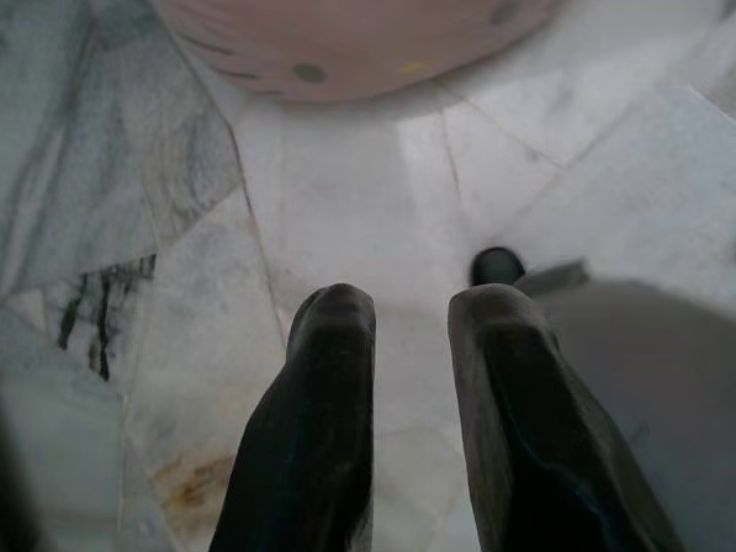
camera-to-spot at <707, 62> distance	53.4 cm
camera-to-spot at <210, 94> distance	63.4 cm
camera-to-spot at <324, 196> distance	62.3 cm
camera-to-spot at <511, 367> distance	6.6 cm
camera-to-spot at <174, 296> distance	67.5 cm
